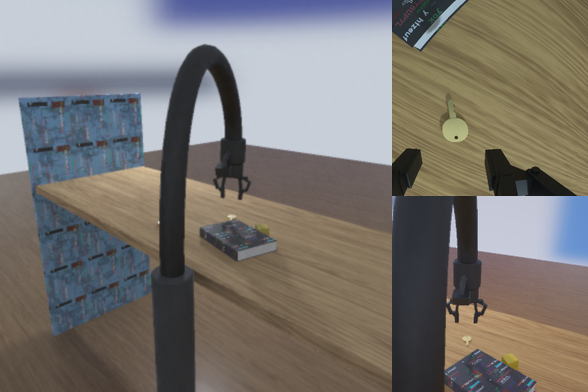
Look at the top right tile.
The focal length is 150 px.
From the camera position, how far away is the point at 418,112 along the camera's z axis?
14.2 cm

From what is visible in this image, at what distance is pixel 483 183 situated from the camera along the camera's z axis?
0.552 ft

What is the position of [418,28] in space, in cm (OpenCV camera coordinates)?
(-5.6, -5.8, 10.6)

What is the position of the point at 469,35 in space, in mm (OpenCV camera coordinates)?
(-18, -61, 140)

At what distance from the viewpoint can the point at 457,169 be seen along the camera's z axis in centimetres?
15.9

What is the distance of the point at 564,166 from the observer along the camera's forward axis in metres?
0.18

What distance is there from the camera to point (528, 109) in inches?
6.34

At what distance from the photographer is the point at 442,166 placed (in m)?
0.16

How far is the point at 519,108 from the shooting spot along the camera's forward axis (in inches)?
6.27

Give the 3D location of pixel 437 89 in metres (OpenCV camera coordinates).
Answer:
(-0.051, -0.009, 0.142)

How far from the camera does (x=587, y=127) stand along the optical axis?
0.18m

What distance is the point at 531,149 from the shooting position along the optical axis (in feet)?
0.56
